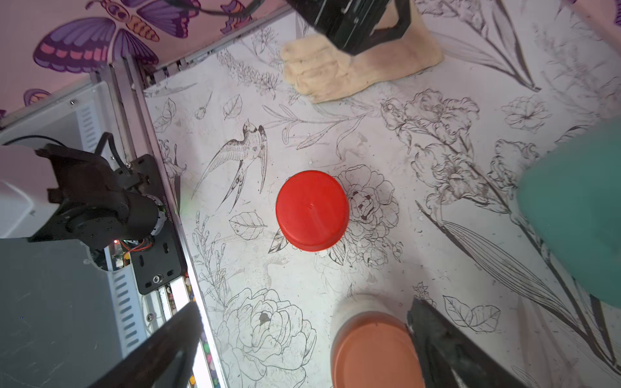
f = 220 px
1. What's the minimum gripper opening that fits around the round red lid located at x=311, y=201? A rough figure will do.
about 64 mm
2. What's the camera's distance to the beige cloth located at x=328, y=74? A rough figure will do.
about 360 mm
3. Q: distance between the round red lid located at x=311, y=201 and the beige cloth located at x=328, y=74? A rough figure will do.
about 252 mm
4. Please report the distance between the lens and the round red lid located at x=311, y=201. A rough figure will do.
about 195 mm
